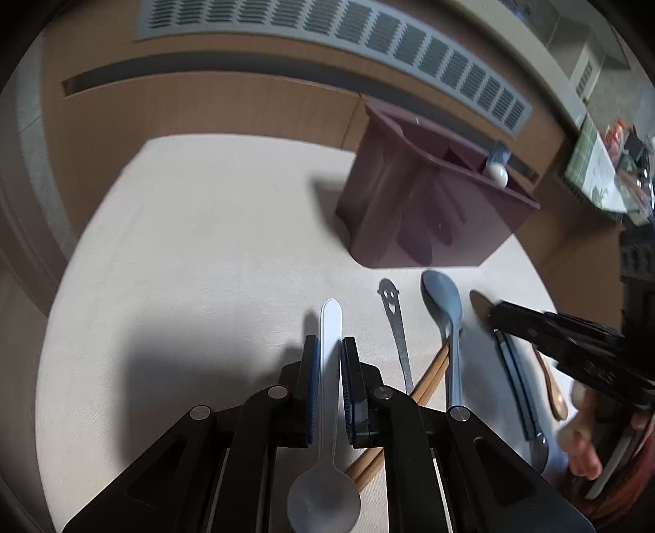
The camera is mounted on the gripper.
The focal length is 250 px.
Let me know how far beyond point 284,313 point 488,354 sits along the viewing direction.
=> 28 mm
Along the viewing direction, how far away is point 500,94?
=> 240 mm
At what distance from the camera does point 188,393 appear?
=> 108 mm
